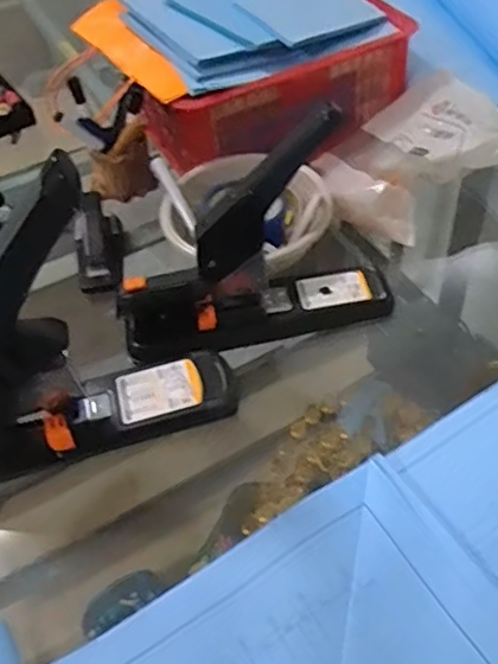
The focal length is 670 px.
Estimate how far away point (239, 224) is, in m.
0.632
